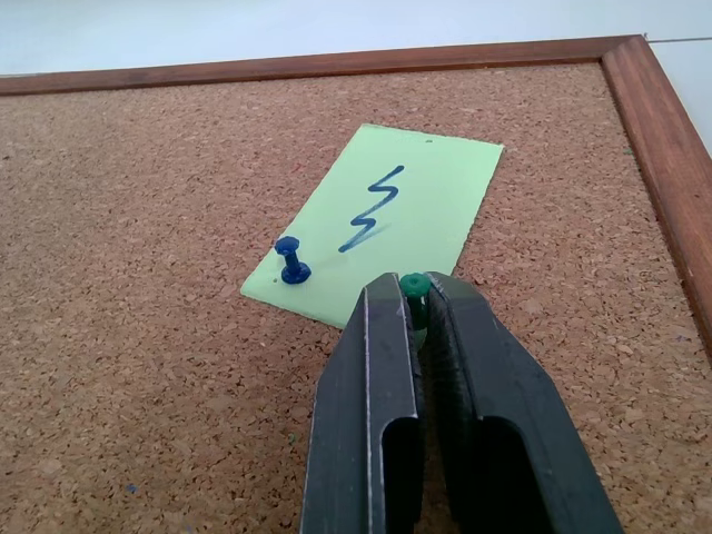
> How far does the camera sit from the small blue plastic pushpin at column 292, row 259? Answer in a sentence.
The estimated depth of the small blue plastic pushpin at column 292, row 259 from the camera is 11.7 centimeters.
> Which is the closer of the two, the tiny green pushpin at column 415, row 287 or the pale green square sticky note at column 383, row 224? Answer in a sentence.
Of the tiny green pushpin at column 415, row 287 and the pale green square sticky note at column 383, row 224, the shallower in depth is the tiny green pushpin.
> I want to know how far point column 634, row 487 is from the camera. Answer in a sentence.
Point column 634, row 487 appears at a camera distance of 7.8 centimeters.
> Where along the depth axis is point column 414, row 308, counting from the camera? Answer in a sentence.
In this image, the depth of point column 414, row 308 is roughly 9.6 centimeters.
